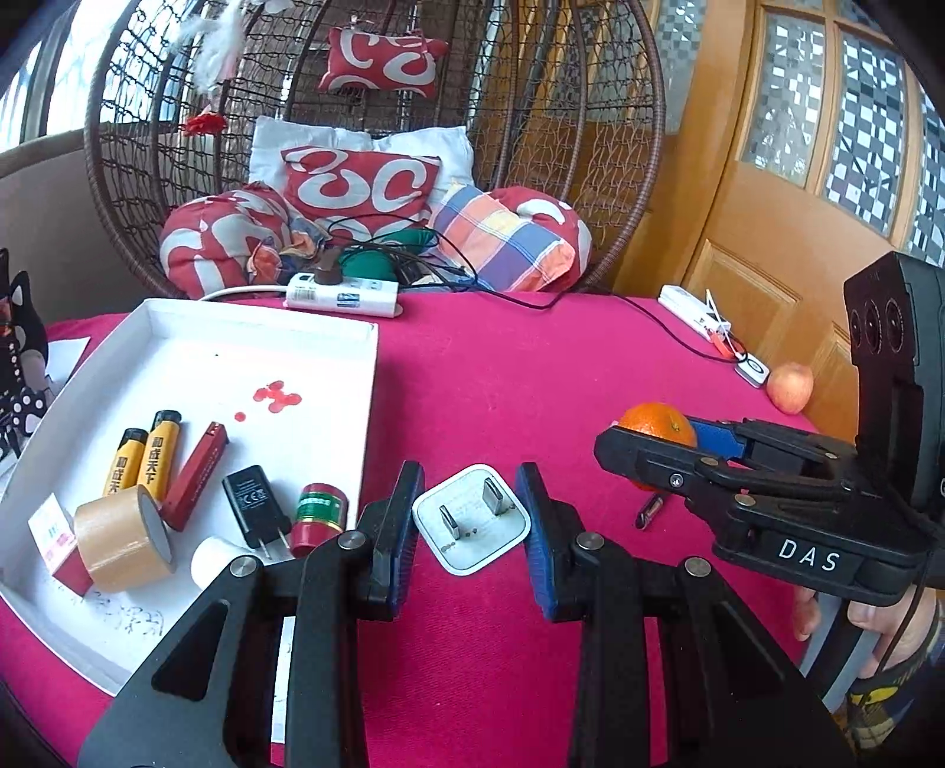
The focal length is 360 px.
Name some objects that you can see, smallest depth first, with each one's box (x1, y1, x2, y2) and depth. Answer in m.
- black power adapter: [223, 465, 292, 557], 0.163 m
- red patterned pillow: [159, 183, 290, 299], 0.334 m
- red patterned pillow: [489, 186, 592, 291], 0.543 m
- plaid pillow: [428, 185, 576, 291], 0.550 m
- white power strip: [658, 285, 731, 341], 0.574 m
- red patterned pillow: [282, 147, 440, 240], 0.700 m

